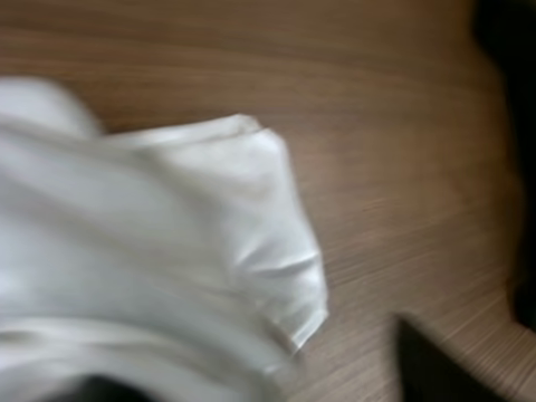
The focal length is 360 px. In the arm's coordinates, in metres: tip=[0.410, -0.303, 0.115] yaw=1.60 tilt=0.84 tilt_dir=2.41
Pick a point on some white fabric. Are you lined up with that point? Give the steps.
White fabric: at (128, 257)
Spot straight below the gripper: (147, 283)
Gap right in the picture ≈ -0.011 m
Gap up in the picture ≈ 0.013 m
Picture right, in the arm's axes = (cos(yaw), sin(yaw)) = (cos(1.60), sin(1.60)) = (-0.029, 1.000)
Picture up, in the arm's axes = (-sin(yaw), cos(yaw)) = (-1.000, -0.029)
Move = gap right × picture right + gap up × picture up = -0.011 × (-0.029, 1.000) + 0.013 × (-1.000, -0.029) = (-0.013, -0.011) m
Target = tip + move = (0.410, -0.303) + (-0.013, -0.011) = (0.397, -0.314) m
Length of the move = √((-0.013)² + (-0.011)²) = 0.017 m
Lined up (within 0.02 m)? 0.017 < 0.02, so yes
